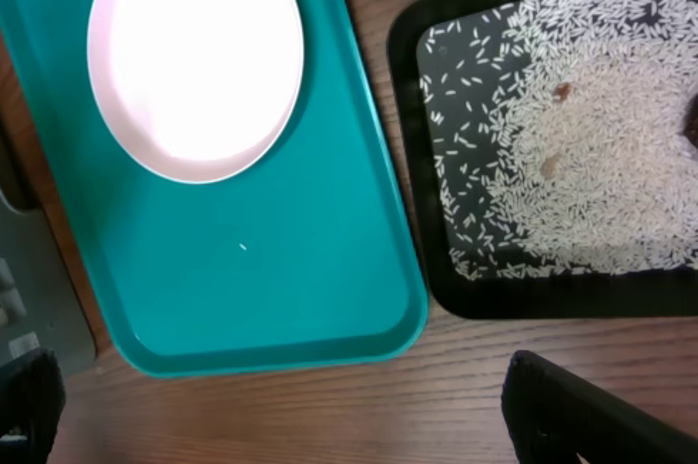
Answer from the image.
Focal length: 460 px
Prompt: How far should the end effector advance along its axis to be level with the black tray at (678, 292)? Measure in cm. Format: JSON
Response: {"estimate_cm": 14.1}

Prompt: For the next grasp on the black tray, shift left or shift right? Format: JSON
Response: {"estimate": "right"}

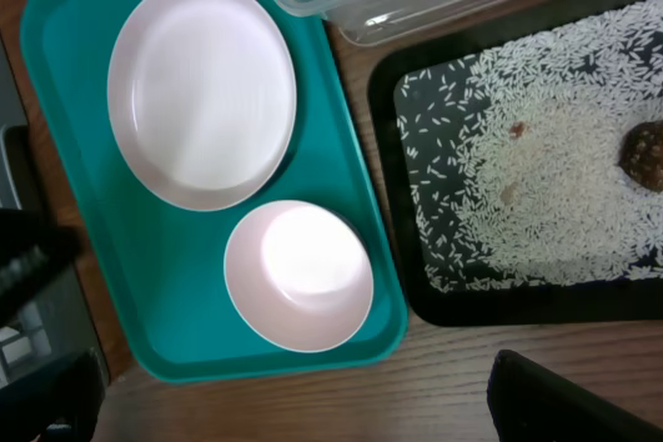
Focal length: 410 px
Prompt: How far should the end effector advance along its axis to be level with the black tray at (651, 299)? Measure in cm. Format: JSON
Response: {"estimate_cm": 14.1}

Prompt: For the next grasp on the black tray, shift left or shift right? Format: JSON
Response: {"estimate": "right"}

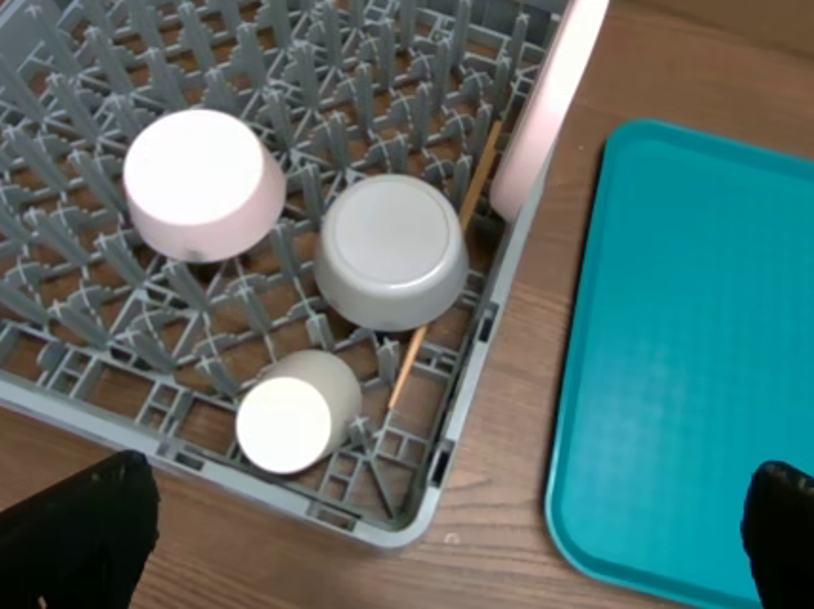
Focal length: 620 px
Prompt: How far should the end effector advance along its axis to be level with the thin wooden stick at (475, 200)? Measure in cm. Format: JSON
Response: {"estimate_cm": 42.2}

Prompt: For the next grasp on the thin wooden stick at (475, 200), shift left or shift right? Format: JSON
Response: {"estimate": "right"}

